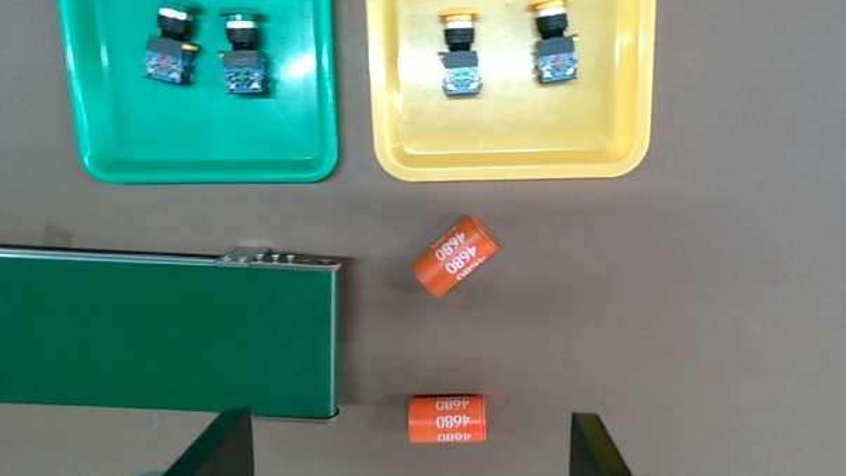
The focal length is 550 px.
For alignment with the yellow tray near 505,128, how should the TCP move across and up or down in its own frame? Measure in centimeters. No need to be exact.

right 7 and up 11

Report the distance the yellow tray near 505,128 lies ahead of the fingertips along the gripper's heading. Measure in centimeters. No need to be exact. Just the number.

40

